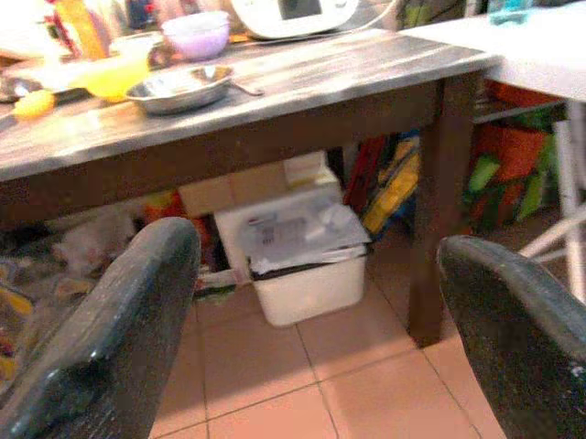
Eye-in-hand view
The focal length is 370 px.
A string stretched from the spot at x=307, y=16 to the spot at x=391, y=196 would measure 505 mm.
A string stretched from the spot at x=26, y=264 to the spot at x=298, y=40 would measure 905 mm.
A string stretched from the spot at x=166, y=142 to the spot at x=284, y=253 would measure 527 mm.
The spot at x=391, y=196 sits 1034 mm from the camera.
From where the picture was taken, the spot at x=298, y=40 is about 845 mm away.
